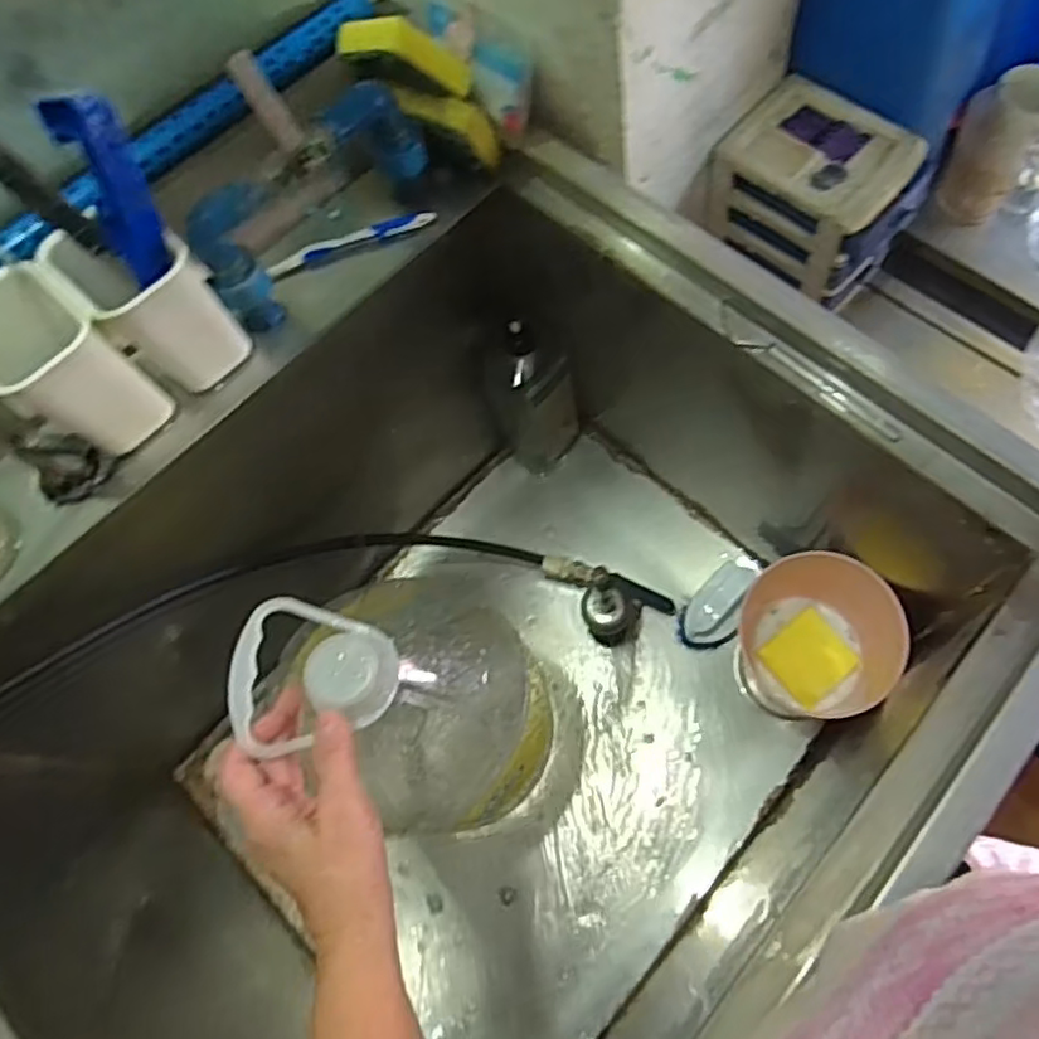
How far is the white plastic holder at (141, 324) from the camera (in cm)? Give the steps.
Opposite edges: (54, 234), (215, 389)
Real size ~ 15.9 cm
Size in the image = sqrt((215 - 54)**2 + (389 - 234)**2) = 223 px
Focal length ~ 780 px
Depth = focal length * real size / size in the image = 780 * 15.9 / 223 = 55.6 cm
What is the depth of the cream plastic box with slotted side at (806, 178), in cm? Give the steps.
Opposite edges: (721, 140), (889, 249)
Real size ~ 20.7 cm
Size in the image = sqrt((889 - 721)**2 + (249 - 140)**2) = 200 px
Depth = focal length * real size / size in the image = 780 * 20.7 / 200 = 80.7 cm
